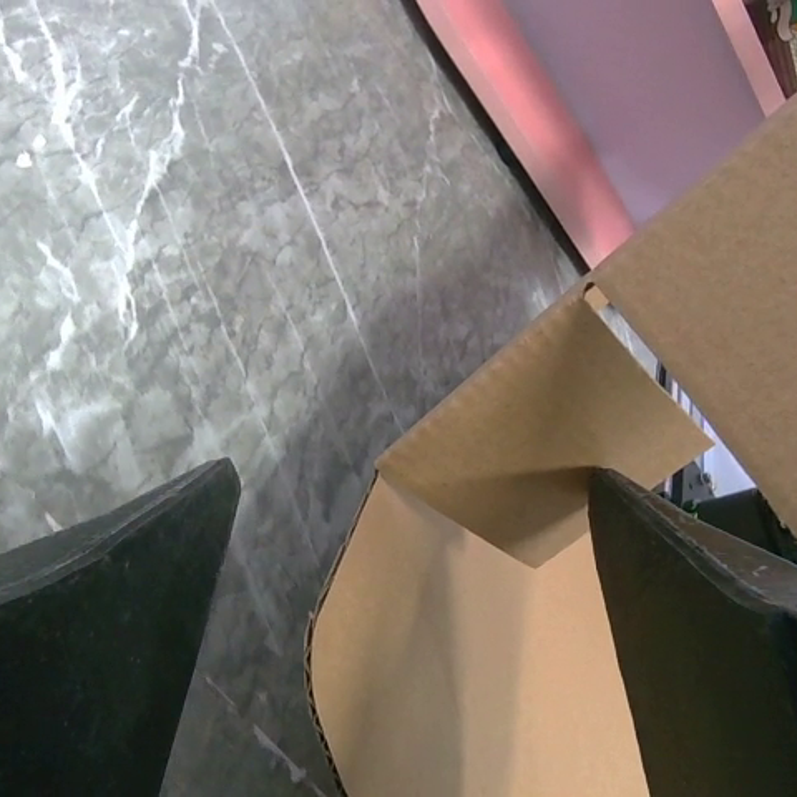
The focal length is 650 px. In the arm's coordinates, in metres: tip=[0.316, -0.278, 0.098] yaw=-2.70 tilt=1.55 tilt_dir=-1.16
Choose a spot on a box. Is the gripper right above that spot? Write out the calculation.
Box: pixel (796, 291)
Spot straight below the gripper: (408, 479)
Offset right in the image ≈ 0.002 m
Offset up in the image ≈ 0.004 m
Image right, in the arm's axes = (cos(yaw), sin(yaw)) = (cos(-2.70), sin(-2.70)) = (-0.904, -0.427)
Image up, in the arm's axes = (-sin(yaw), cos(yaw)) = (0.427, -0.904)
Move = offset right × image right + offset up × image up = 0.002 × (-0.904, -0.427) + 0.004 × (0.427, -0.904) = (0.000, -0.004) m
Target = tip + move = (0.316, -0.278) + (0.000, -0.004) = (0.316, -0.282) m
Distance to move = √(0.000² + (-0.004)²) = 0.004 m
Lined up (within 0.02 m)? 0.004 < 0.02, so yes
